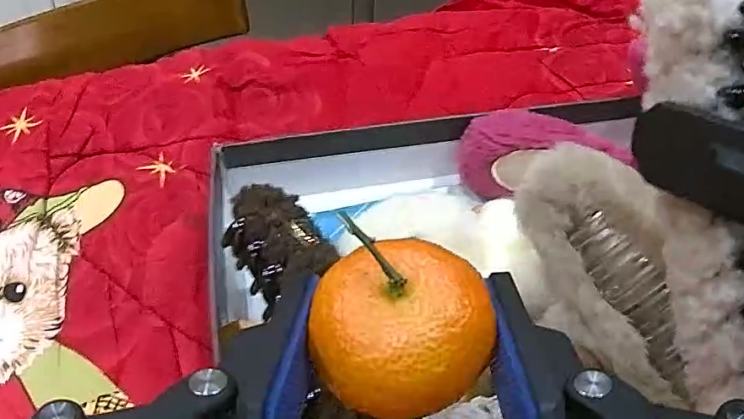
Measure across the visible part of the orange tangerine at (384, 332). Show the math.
Actual size ≈ 3.8 cm
Edges: (310, 353), (491, 304)
Size in the image = √((491 − 310)² + (353 − 304)²) = 188 px
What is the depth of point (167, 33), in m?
0.45
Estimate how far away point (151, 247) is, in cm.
23.1
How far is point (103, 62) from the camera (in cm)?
44.3
